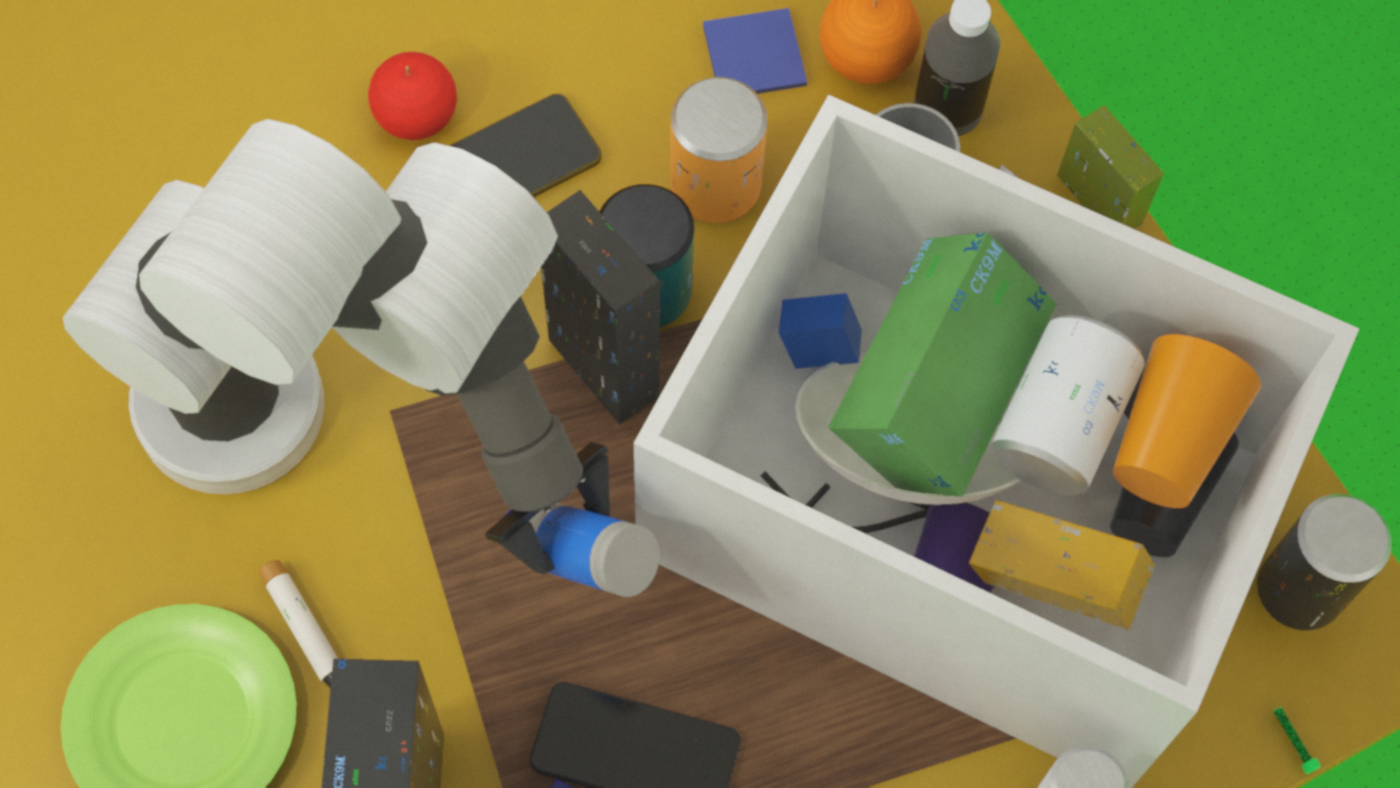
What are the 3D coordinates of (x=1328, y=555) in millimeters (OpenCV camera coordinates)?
(439, 113, 1530)

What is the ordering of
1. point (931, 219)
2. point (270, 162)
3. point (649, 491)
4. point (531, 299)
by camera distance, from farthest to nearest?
point (531, 299) → point (931, 219) → point (649, 491) → point (270, 162)

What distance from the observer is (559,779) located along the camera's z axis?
5.173 feet

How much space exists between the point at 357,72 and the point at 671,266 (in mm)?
362

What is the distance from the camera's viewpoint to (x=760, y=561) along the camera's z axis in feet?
5.02

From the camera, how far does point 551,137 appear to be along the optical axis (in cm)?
178.2

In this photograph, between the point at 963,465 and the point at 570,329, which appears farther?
the point at 570,329

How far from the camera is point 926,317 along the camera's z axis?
153.9cm

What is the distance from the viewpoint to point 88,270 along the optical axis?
1.74m

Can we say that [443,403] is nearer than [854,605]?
No

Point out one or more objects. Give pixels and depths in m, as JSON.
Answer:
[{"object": "phone", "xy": [629, 743], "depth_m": 1.581}, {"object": "bottle", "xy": [597, 549], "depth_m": 1.461}]

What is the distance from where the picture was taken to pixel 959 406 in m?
1.53

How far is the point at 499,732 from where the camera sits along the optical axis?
1.59 meters

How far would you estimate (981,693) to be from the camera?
1.55 meters

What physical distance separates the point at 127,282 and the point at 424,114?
359 mm

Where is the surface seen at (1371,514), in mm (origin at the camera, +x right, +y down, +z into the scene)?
(473, 85, 1543)

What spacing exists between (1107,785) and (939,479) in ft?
0.78

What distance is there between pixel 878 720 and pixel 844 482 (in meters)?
0.19
